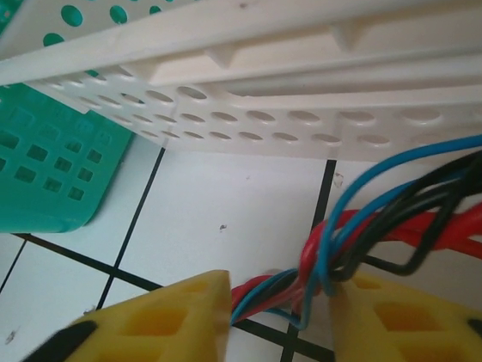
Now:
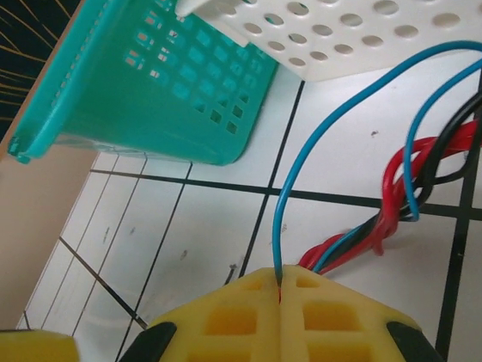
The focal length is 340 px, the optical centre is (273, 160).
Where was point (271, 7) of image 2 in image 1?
[104, 93]
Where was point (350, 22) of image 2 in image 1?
[193, 120]
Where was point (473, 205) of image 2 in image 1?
[299, 335]
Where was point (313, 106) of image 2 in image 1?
[170, 177]
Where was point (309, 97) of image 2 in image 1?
[169, 164]
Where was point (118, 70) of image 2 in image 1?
out of view
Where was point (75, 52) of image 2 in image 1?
out of view
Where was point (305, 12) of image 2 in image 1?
[143, 104]
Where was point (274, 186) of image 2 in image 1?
[121, 266]
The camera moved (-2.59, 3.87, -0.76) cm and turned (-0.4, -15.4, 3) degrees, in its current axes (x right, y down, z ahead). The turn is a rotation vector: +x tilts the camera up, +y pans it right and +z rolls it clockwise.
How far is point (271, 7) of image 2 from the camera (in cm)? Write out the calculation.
In image 1: (104, 93)
Lens distortion: small
Corrected for the turn = (104, 93) rotated by (0.4, 15.4, -3) degrees = (204, 102)
Disparity in y = 102 − 7 = 95 px
Pixels from centre = 102 − 160 = -58 px
Depth = (focal length × move down − pixels from centre × move ahead) ÷ disparity = (340 × 3.87 − (-58) × (-0.76)) ÷ 95 = (1315.8 − 44.08) ÷ 95 = 1271.72 ÷ 95 = 13.4 cm
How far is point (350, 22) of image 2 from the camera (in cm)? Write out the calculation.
In image 1: (193, 120)
Lens distortion: small
Corrected for the turn = (193, 120) rotated by (0.4, 15.4, -3) degrees = (284, 120)
Disparity in y = 120 − 22 = 98 px
Pixels from centre = 120 − 160 = -40 px
Depth = (focal length × move down − pixels from centre × move ahead) ÷ disparity = (340 × 3.87 − (-40) × (-0.76)) ÷ 98 = (1315.8 − 30.4) ÷ 98 = 1285.4 ÷ 98 = 13.1 cm
